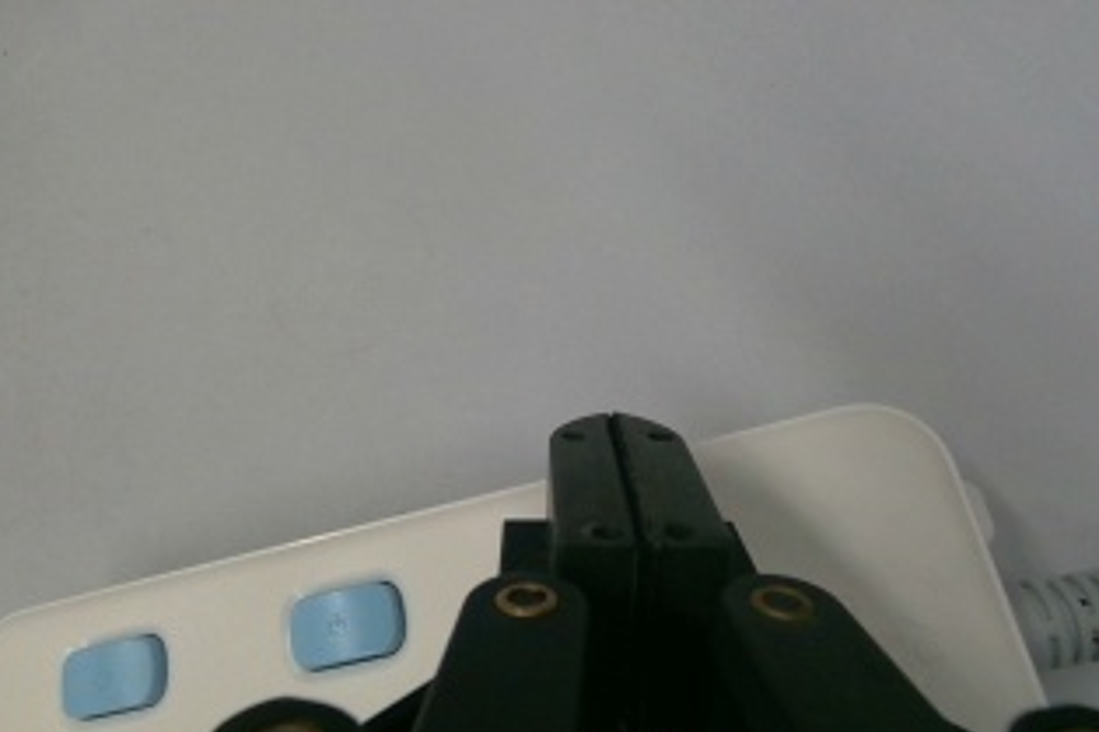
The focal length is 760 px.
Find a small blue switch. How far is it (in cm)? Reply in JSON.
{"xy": [344, 621], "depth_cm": 11.8}
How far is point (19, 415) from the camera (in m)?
0.185
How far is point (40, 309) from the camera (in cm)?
19.3
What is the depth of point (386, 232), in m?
0.172
